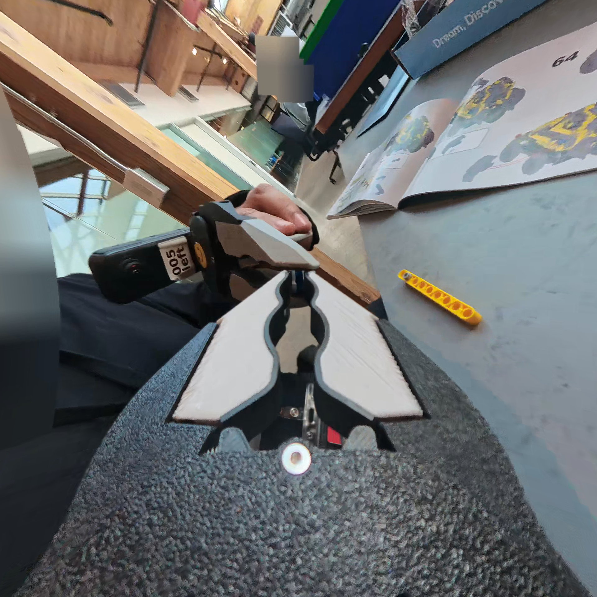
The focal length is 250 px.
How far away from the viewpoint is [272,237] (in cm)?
15.4

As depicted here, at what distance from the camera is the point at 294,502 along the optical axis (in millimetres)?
45

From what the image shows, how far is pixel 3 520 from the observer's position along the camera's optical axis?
0.175m

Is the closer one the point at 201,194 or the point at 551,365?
the point at 551,365

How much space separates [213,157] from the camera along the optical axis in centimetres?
427.2

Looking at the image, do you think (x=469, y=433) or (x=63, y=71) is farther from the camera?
(x=63, y=71)

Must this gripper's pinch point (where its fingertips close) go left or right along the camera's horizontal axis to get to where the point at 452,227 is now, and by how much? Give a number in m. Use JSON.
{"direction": "right", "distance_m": 0.114}

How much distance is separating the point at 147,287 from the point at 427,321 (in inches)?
8.70

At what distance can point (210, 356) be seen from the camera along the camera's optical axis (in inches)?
3.17

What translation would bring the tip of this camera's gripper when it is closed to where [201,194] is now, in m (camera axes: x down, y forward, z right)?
(-0.340, 0.697, -0.330)

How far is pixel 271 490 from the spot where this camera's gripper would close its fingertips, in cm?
11.7

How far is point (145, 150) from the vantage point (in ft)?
2.555

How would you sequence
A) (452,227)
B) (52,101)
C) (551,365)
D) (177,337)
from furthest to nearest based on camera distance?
(52,101) > (177,337) > (452,227) > (551,365)

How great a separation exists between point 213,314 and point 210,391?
36.5cm

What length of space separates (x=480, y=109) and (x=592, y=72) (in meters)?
0.066

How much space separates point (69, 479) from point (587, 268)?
14.31 inches

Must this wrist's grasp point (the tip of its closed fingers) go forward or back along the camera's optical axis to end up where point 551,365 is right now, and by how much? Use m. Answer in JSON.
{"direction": "back", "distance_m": 0.052}

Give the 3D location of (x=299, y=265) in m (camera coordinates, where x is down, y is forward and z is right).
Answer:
(-0.019, 0.142, 0.001)

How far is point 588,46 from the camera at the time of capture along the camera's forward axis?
0.535 ft

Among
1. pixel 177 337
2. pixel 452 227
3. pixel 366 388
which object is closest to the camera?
pixel 366 388

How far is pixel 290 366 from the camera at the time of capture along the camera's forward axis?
1.671 meters

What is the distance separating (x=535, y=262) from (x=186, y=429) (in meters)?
0.168

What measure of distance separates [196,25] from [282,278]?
6.031m

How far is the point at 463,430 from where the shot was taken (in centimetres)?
6.1

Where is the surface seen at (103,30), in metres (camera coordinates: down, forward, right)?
(-3.489, 3.259, -2.535)

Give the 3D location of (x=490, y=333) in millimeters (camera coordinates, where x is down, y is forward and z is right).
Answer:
(17, 126, 97)

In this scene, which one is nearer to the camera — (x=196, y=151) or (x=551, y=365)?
(x=551, y=365)
